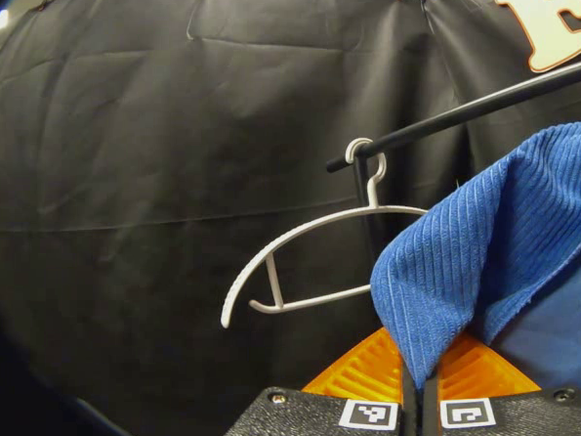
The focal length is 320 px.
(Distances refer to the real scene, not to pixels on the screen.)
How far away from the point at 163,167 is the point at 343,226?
0.340m

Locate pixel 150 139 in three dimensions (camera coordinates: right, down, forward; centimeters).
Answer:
(-26.0, -13.6, 50.3)

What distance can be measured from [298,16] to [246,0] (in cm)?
14.0

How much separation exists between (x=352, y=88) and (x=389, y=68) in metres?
0.136

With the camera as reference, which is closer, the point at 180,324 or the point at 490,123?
the point at 180,324

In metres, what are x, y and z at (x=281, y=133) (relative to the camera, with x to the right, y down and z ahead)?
(-0.022, -0.169, 0.552)

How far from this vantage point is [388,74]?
635 mm

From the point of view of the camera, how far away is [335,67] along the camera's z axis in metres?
0.602

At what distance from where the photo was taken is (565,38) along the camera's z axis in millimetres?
343

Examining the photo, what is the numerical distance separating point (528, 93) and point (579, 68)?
51mm

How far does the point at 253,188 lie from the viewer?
1.750 feet

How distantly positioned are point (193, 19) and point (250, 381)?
0.799m

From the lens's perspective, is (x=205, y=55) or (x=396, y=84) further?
(x=396, y=84)

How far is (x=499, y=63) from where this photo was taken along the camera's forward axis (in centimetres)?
53.0

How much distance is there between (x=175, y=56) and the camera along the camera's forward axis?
0.523 metres

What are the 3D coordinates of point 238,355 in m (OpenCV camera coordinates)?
(-0.116, 0.272, 0.510)

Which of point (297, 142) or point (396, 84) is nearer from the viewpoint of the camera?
point (297, 142)

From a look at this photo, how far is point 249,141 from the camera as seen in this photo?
0.539m

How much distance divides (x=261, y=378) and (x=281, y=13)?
0.847 m

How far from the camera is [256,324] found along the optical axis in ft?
1.714

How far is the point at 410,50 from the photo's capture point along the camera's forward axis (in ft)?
2.197
